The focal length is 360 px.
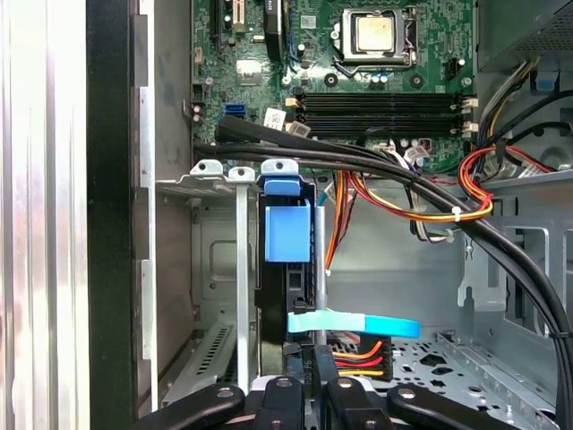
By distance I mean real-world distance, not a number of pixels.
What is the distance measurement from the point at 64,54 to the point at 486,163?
0.395m

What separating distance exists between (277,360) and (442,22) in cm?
31.2

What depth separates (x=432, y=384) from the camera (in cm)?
23.9

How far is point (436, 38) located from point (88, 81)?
287 millimetres

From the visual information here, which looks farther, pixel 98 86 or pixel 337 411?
pixel 98 86

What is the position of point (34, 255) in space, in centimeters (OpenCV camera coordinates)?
(-23.3, 3.4, 32.3)

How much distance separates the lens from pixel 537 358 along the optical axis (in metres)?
0.236

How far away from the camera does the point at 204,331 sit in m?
0.318

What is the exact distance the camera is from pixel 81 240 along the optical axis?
1.062 feet

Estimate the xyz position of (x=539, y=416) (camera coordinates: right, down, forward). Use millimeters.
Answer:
(136, 106, 189)

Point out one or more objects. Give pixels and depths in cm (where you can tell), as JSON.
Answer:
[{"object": "light-blue cable", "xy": [358, 322]}, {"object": "metal drive cage", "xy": [220, 259], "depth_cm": 32.1}, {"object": "disk", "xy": [285, 235], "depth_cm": 16.6}]

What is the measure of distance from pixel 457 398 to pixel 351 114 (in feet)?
0.737

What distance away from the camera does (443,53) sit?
0.308 m

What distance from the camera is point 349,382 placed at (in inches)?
4.34

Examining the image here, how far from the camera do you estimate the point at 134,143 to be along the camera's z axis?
152 millimetres

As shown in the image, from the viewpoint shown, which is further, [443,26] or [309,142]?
[443,26]

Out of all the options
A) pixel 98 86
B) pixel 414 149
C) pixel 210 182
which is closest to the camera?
pixel 98 86

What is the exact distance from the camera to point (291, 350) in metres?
0.170
